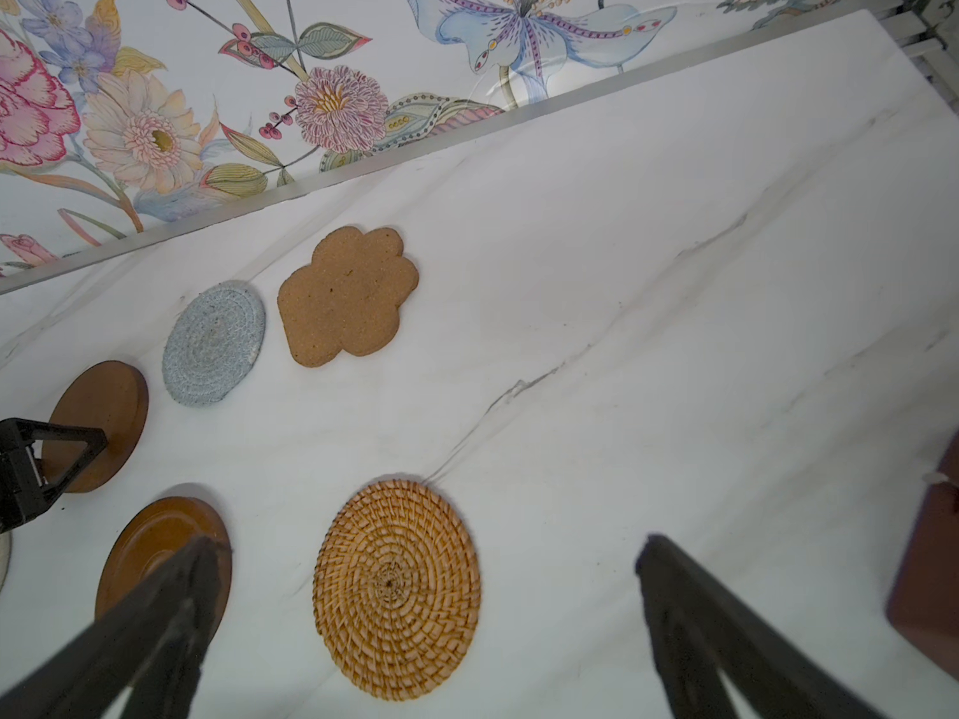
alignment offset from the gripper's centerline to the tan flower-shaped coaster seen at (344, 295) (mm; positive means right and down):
[-69, 50]
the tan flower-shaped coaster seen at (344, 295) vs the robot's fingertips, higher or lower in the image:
higher
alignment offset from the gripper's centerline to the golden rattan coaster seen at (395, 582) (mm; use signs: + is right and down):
[-20, 160]
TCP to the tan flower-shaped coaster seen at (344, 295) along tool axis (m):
0.26
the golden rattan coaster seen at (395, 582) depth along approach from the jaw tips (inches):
4
